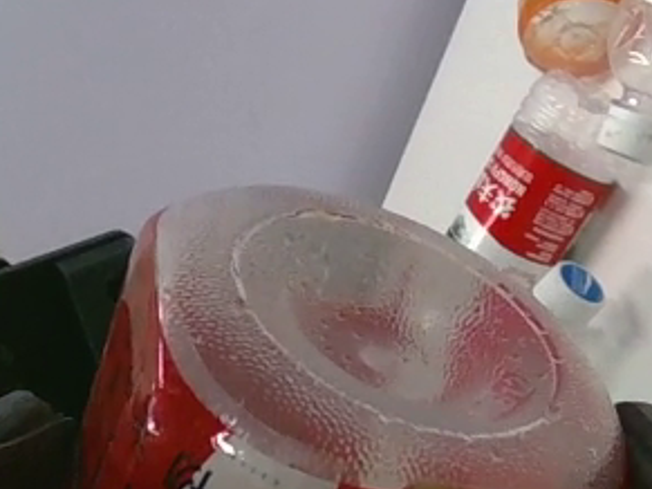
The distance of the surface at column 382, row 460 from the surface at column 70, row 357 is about 5.9 inches.
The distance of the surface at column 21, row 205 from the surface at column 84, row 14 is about 6.3 inches.
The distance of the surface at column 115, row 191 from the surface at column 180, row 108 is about 3.4 inches.
